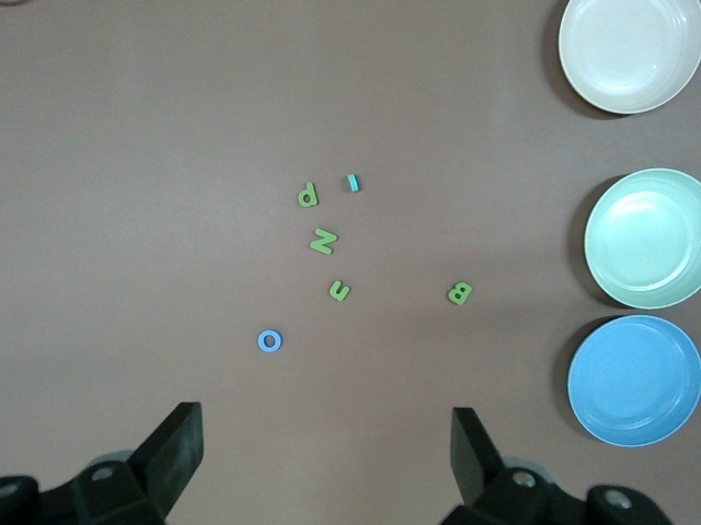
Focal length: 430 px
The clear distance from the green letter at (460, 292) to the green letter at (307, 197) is 23.0cm.
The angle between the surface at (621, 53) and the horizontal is 1°.
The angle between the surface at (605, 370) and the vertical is 88°.
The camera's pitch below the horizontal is 86°.
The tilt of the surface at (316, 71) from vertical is 90°.
